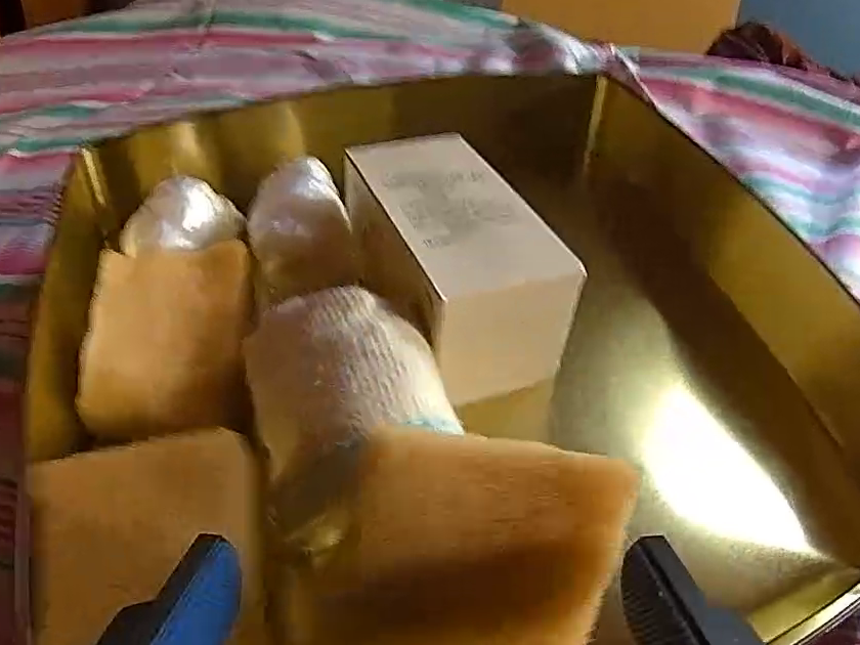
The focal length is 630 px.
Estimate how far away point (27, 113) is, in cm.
36.3
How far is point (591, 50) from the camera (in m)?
0.44
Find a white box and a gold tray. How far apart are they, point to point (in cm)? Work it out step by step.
White box: pixel (452, 245), depth ≈ 19.3 cm
Gold tray: pixel (804, 467), depth ≈ 21.0 cm
Difference in the image plane ≈ 15.6 cm
Depth difference = 21.0 − 19.3 = 1.7 cm
Straight-line distance = √(difference in the image plane² + depth difference²) = √(15.6² + 1.7²) = 15.7 cm
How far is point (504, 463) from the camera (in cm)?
12.0
